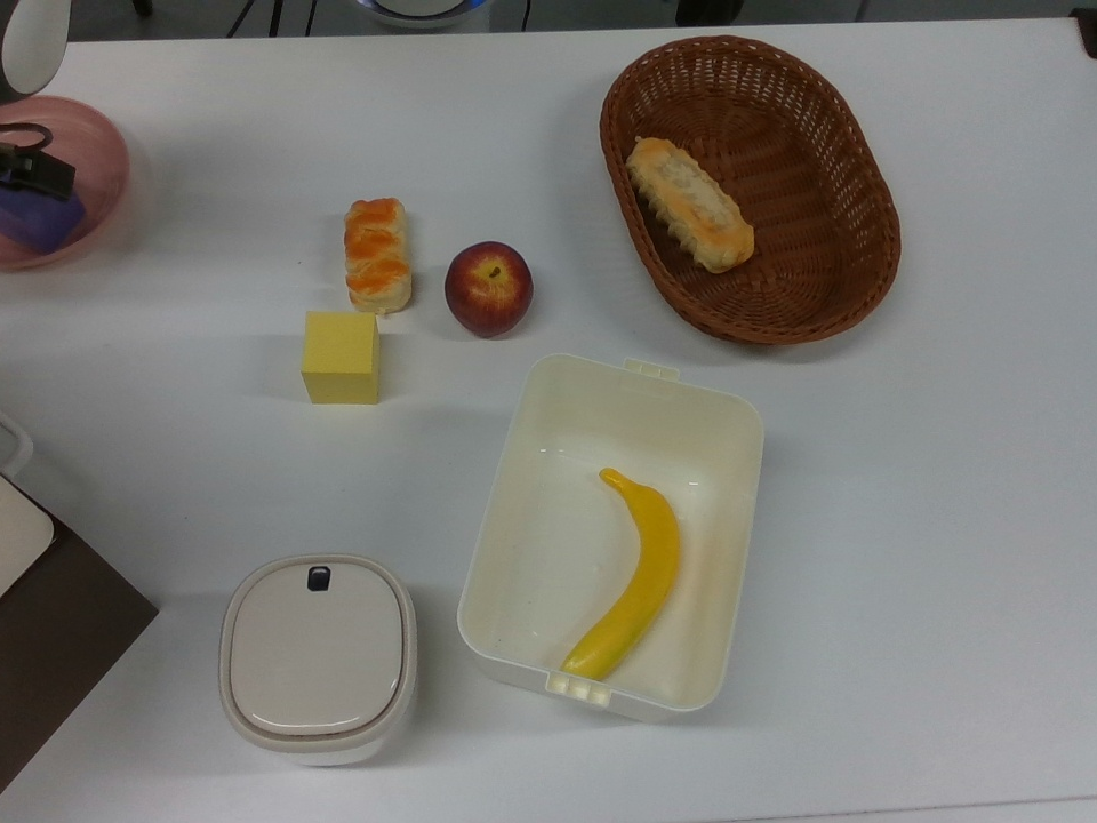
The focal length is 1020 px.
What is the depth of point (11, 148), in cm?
83.8
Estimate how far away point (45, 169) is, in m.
0.823
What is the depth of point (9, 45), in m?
0.610
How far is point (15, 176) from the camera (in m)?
0.849
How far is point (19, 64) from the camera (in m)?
0.623
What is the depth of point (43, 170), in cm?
82.3
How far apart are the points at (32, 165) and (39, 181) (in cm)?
1.4
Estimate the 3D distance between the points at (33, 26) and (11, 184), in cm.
25.7
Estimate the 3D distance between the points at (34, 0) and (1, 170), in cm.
23.8
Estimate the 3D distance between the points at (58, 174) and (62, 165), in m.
0.016
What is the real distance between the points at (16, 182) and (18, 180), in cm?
0.3
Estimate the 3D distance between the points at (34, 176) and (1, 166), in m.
0.031
